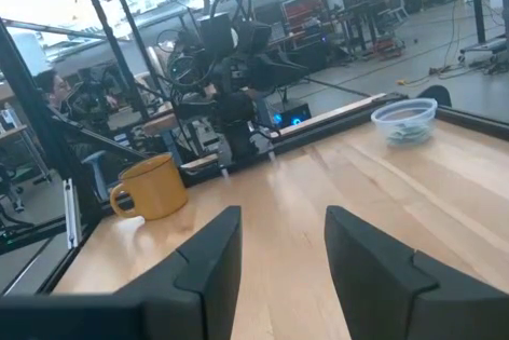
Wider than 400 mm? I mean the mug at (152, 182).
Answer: No.
